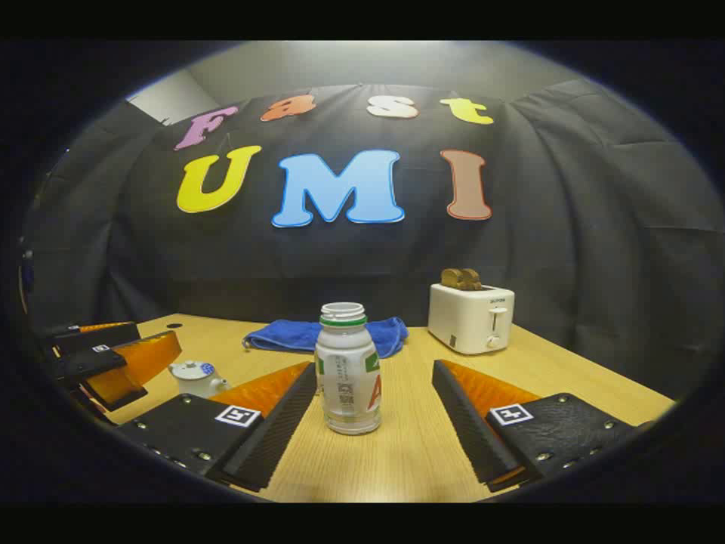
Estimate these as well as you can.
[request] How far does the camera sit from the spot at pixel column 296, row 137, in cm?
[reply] 72.2
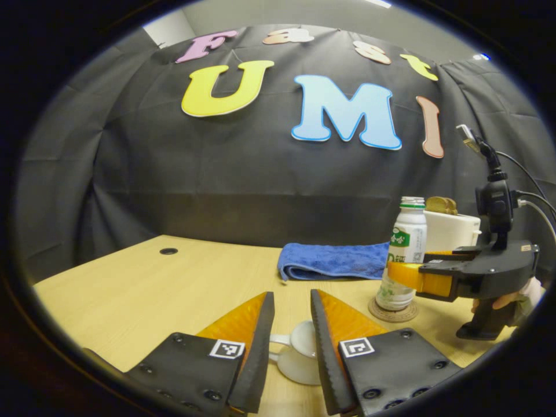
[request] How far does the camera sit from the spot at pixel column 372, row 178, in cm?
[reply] 52.7
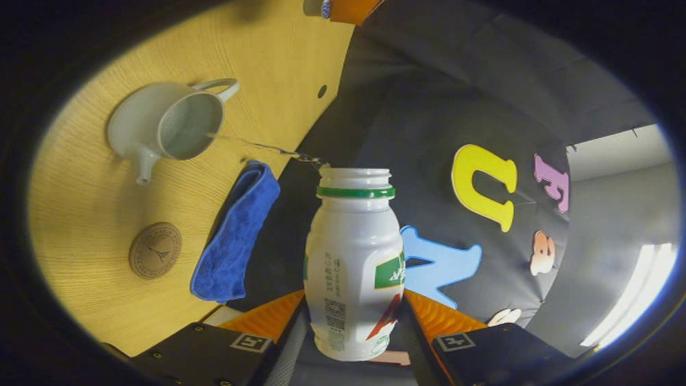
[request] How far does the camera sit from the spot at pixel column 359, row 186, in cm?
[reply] 10.0
